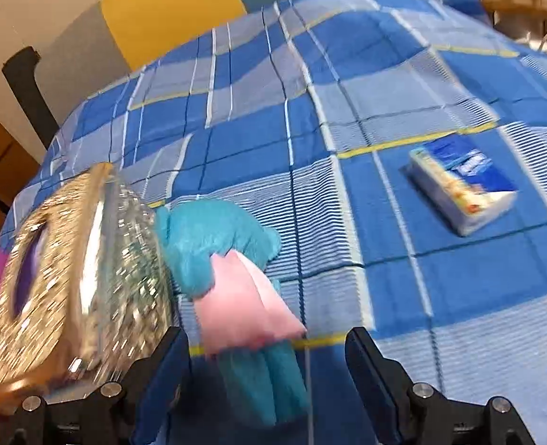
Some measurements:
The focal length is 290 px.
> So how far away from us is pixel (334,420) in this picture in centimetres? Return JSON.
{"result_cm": 12.8}
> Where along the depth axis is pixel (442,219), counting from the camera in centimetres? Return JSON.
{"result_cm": 18.3}
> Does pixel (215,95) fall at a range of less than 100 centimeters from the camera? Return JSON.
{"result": true}
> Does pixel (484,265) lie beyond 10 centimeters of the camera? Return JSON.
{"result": true}
